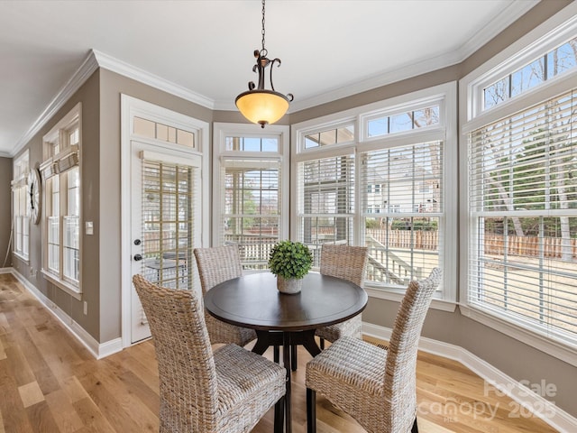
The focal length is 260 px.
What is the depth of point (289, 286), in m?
1.787
